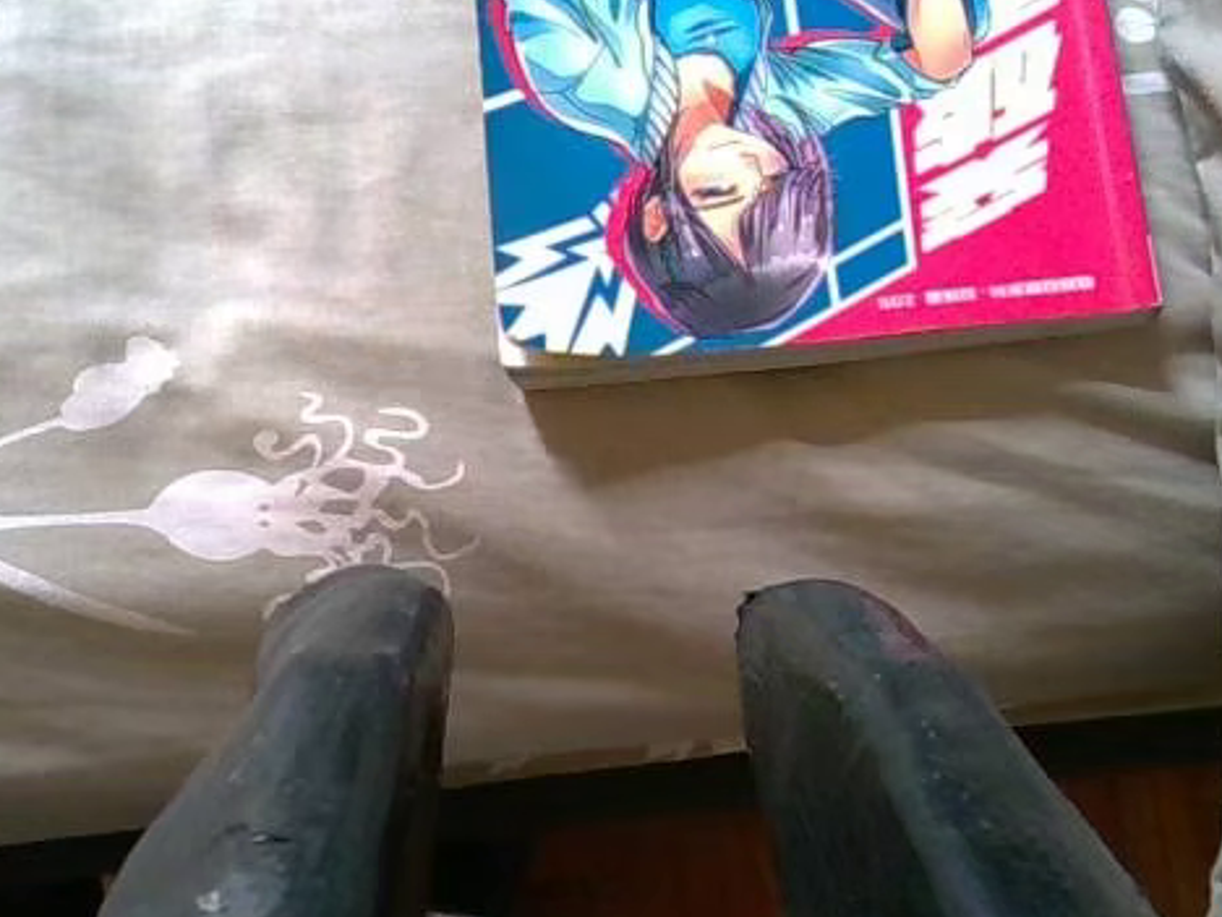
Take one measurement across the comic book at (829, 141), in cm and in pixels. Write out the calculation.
Physical size: about 14.5 cm
Edge pixels: (486, 164), (1121, 122)
Apparent size = sqrt((1121 - 486)^2 + (164 - 122)^2) = 636 px
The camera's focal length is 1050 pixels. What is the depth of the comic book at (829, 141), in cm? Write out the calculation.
Distance = focal length * physical size / apparent size = 1050 * 14.5 / 636 = 23.9 cm
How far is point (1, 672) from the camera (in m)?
0.267
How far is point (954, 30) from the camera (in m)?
0.243
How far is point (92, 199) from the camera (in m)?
0.258
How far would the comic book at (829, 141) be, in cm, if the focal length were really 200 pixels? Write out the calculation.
Distance = focal length * physical size / apparent size = 200 * 14.5 / 636 = 4.6 cm
